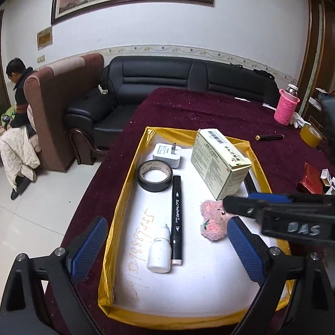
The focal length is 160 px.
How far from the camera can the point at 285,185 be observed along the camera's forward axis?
280 mm

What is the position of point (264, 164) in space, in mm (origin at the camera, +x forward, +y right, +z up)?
(323, 228, 8)

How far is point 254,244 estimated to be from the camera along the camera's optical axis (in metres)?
0.07

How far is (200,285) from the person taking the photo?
0.480ft

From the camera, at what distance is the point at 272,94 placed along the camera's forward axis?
125.5 cm

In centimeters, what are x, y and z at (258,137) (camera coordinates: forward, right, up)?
(39.4, 25.9, 8.9)

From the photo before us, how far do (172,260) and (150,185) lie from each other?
116 millimetres

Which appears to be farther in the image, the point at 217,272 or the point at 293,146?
the point at 293,146

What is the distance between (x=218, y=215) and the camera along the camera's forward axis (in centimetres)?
19.2

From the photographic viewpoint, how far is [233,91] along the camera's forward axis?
1.31 metres

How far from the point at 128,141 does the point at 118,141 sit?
0.069ft

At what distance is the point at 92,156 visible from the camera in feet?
4.20

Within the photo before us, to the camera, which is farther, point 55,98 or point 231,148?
point 55,98

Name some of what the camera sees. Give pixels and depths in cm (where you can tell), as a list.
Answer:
- white dropper bottle (159,251): 15.8 cm
- black marker (176,216): 20.2 cm
- seated person (18,85)

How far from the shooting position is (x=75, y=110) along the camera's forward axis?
3.338 feet

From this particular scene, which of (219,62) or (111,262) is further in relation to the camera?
(219,62)

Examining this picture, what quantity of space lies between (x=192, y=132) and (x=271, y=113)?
0.55 m

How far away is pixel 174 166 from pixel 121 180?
96 mm
